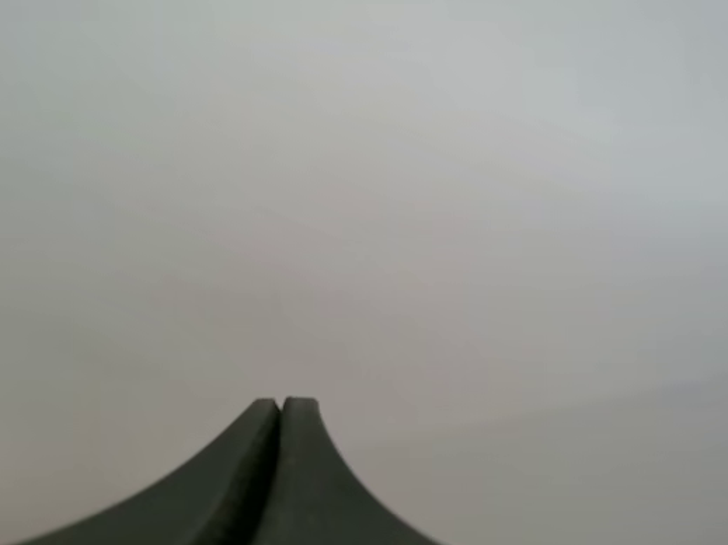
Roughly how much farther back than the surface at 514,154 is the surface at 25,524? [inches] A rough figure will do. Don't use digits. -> four inches
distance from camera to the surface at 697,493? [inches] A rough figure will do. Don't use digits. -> sixteen inches
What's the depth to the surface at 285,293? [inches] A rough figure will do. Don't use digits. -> sixteen inches
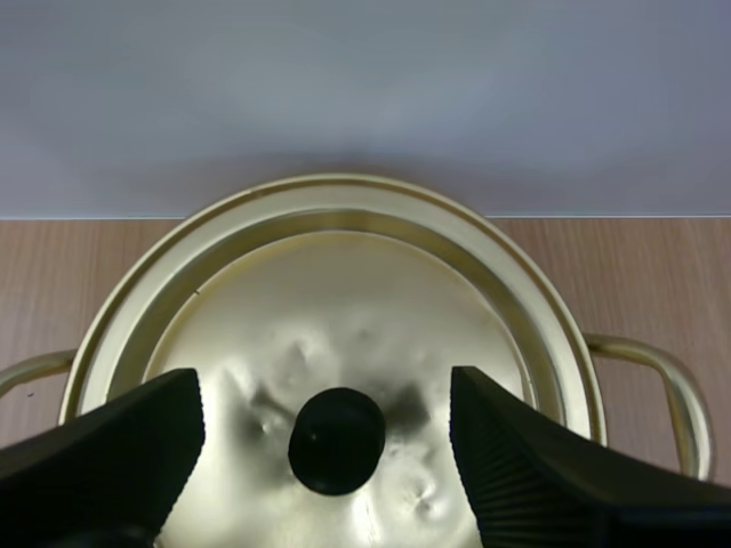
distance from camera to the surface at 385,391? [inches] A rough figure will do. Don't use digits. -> six inches
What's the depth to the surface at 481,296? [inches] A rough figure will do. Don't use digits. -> six inches
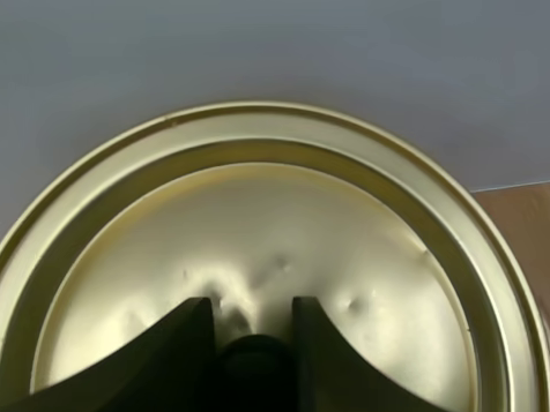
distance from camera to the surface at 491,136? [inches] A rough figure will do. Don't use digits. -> eight inches
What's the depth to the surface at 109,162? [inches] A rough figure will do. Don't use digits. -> six inches
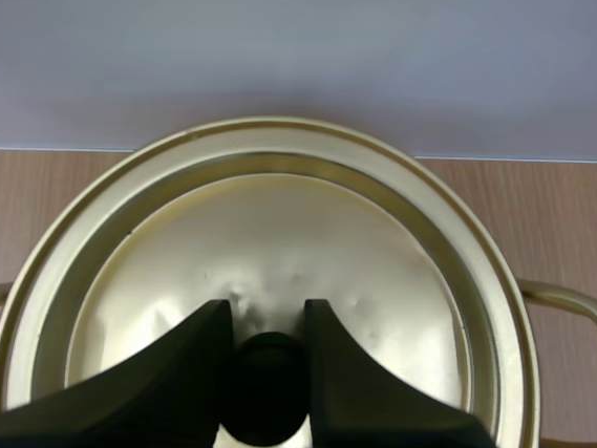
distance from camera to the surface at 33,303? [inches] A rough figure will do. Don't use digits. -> five inches
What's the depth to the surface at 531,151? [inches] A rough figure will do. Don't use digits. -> eight inches
